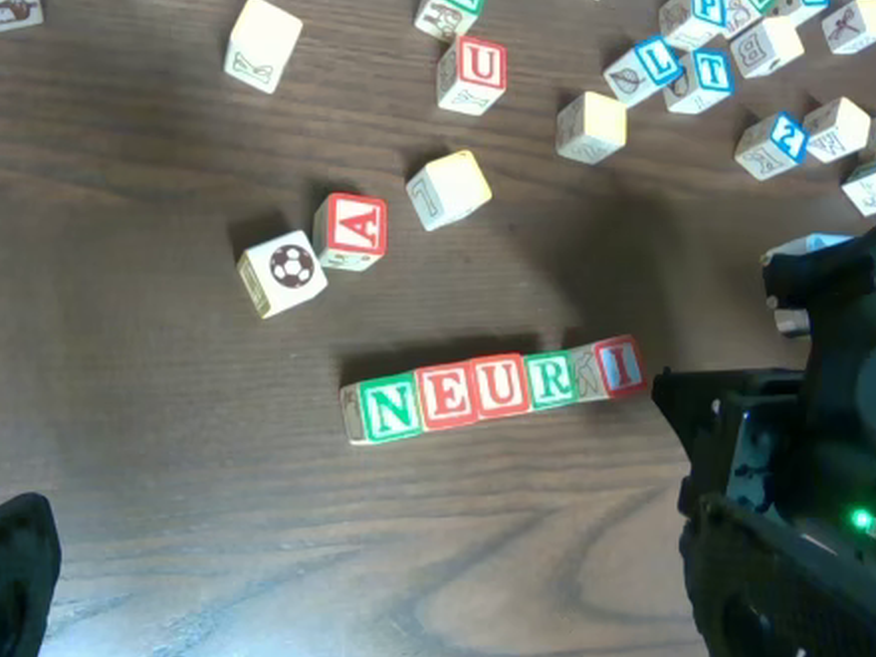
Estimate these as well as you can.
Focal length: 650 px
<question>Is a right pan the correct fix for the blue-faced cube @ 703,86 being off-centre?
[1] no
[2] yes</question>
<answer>[2]</answer>
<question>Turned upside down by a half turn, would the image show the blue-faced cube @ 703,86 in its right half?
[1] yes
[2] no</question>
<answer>[2]</answer>
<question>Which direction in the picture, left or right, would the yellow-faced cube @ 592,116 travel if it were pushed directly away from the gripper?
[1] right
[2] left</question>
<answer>[1]</answer>
